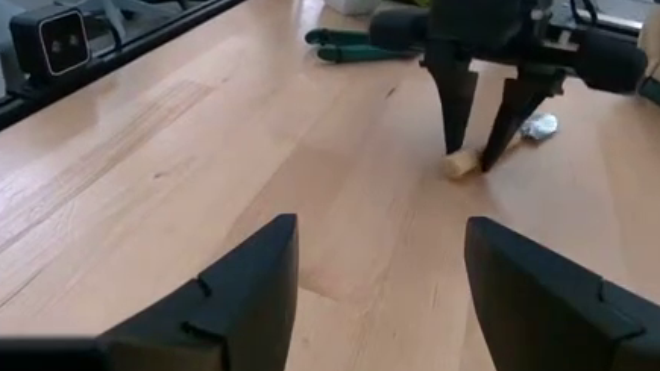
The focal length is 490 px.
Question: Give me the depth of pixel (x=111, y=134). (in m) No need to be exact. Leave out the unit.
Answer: 0.35

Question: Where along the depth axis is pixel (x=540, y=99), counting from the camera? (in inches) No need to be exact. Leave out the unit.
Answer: 13

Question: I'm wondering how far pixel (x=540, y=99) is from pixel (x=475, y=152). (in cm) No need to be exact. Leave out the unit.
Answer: 6

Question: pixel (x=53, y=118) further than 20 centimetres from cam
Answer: Yes

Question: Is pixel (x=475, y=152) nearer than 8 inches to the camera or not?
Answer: No

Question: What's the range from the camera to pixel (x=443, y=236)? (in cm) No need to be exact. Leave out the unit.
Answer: 30

